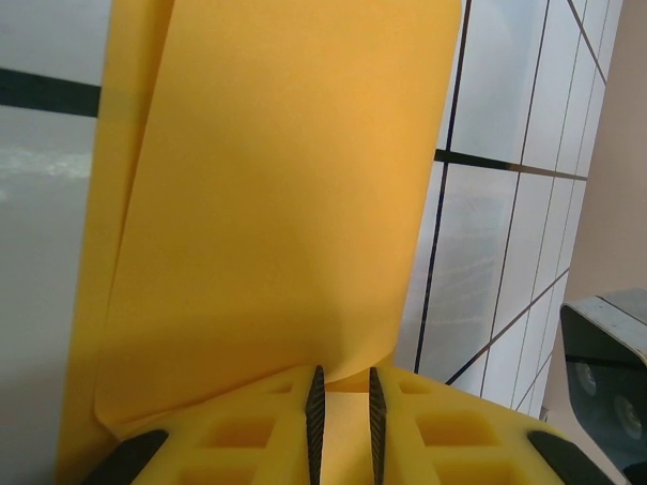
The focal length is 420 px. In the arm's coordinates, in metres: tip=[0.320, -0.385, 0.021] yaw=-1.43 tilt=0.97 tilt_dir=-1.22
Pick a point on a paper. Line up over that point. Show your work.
Paper: at (278, 184)
Going straight down, the gripper lands at: (314, 370)
Error right in the image ≈ -0.009 m
Error up in the image ≈ 0.046 m
Image right, in the arm's axes = (cos(yaw), sin(yaw)) = (cos(-1.43), sin(-1.43)) = (0.140, -0.990)
Image up, in the arm's axes = (-sin(yaw), cos(yaw)) = (0.990, 0.140)
Move = error right × image right + error up × image up = -0.009 × (0.140, -0.990) + 0.046 × (0.990, 0.140) = (0.044, 0.015) m
New position = tip + move = (0.320, -0.385) + (0.044, 0.015) = (0.364, -0.370) m
Distance to move = √(0.044² + 0.015²) = 0.046 m
Lined up before moving (within 0.02 m)? 0.046 ≥ 0.02, so no
